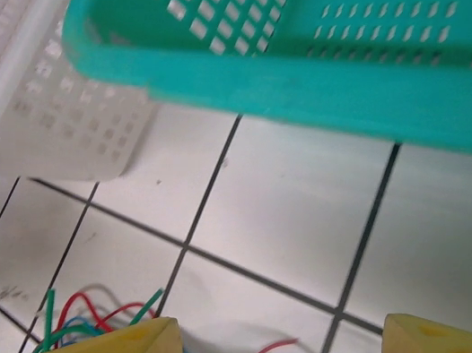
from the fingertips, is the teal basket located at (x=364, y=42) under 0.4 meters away yep
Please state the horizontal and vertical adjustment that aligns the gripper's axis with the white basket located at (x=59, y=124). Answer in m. left by 0.113, up by 0.028
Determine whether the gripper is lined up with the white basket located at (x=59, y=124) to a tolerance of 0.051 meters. nope
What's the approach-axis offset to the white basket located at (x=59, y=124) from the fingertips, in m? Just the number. 0.113
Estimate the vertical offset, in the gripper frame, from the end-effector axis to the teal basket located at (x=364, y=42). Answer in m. up by 0.065
